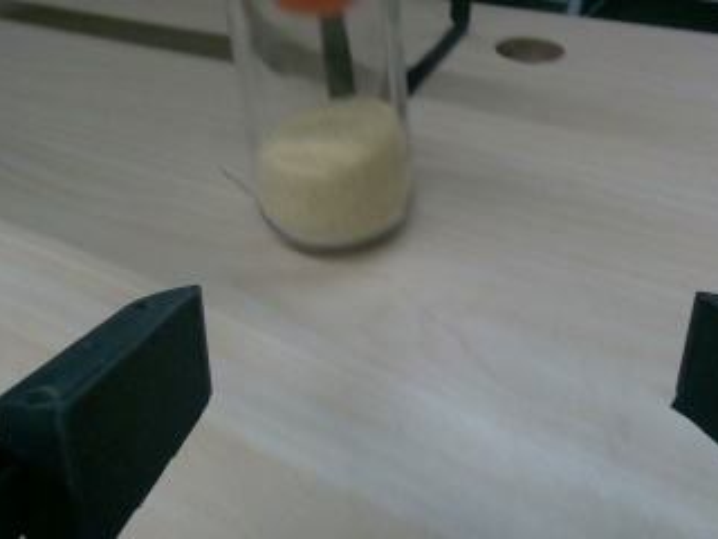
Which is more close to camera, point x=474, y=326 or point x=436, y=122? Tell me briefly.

Point x=474, y=326, by the look of it.

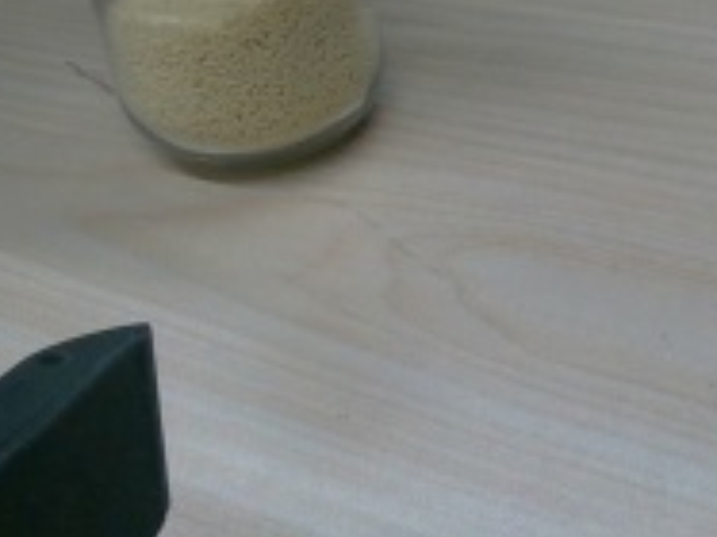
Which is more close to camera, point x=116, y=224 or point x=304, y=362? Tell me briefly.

Point x=304, y=362, by the look of it.

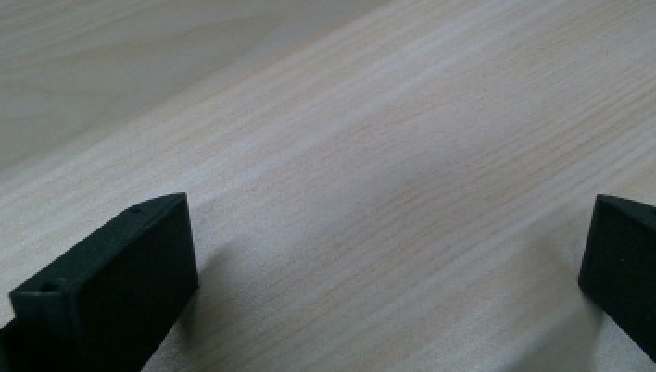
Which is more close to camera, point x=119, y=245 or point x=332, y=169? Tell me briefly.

Point x=119, y=245, by the look of it.

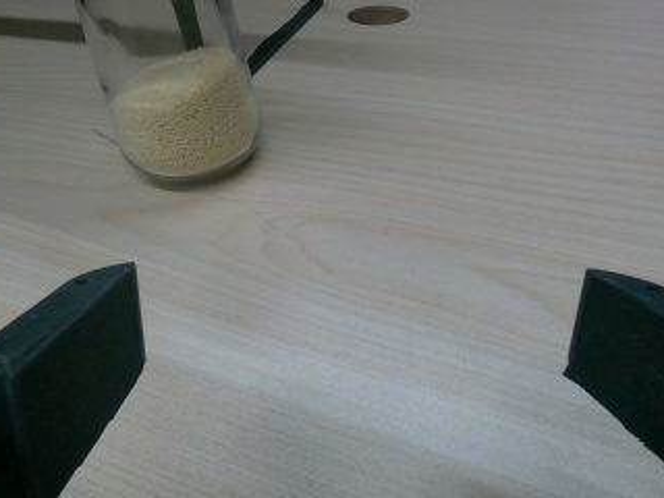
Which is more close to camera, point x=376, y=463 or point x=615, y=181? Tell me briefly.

Point x=376, y=463, by the look of it.

